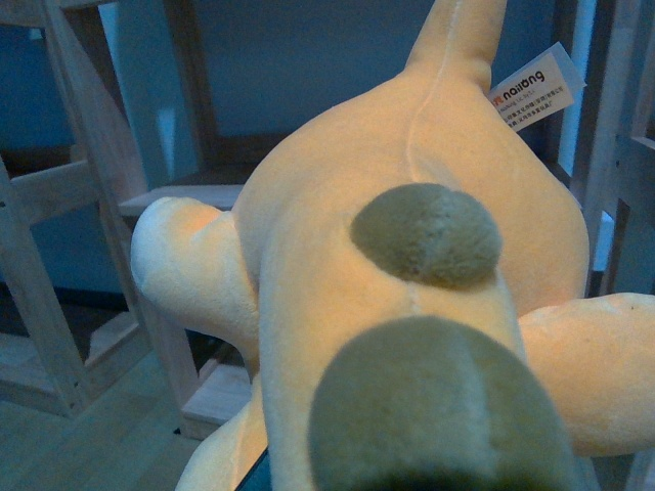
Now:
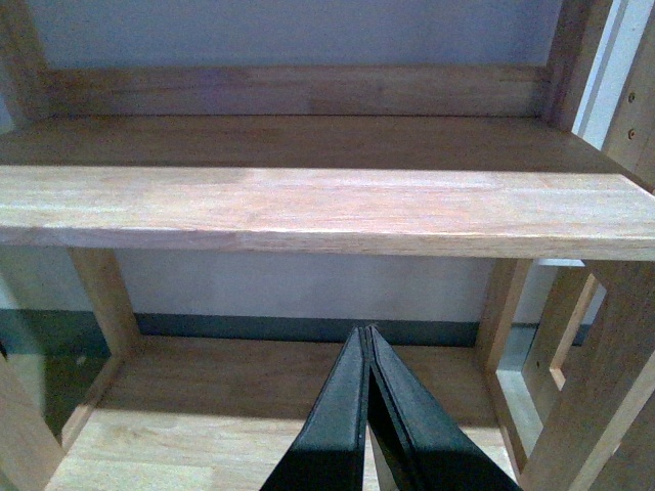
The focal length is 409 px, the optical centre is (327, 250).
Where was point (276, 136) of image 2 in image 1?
hidden
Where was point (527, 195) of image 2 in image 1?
out of view
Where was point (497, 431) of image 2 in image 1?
out of view
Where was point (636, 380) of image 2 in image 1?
out of view
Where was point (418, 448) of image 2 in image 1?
on the gripper
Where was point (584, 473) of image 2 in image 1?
out of view
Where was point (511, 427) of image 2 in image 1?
out of view
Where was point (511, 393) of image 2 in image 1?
out of view
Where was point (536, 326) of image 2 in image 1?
out of view
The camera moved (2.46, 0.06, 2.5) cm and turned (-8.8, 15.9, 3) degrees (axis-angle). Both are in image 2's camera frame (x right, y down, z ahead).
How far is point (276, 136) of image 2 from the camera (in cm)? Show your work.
Match in image 1: hidden, so can't triangulate
Depth by eye ≈ 44.4 cm
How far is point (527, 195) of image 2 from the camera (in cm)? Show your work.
Match in image 1: out of view, so can't triangulate
Depth by eye ≈ 31.5 cm
